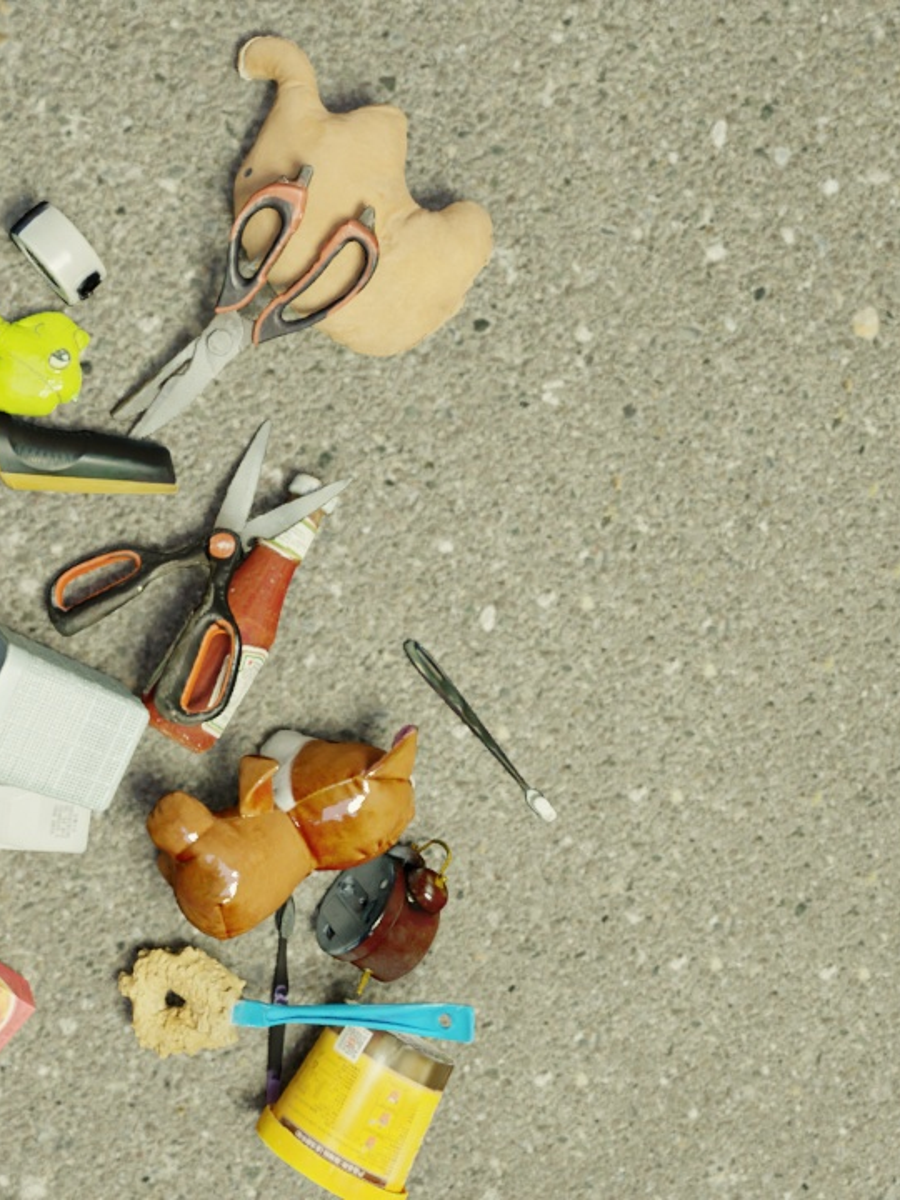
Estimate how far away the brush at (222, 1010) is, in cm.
107.9
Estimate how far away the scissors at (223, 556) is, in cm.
103.5
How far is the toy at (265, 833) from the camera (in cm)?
107.1
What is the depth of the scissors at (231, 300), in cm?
100.6
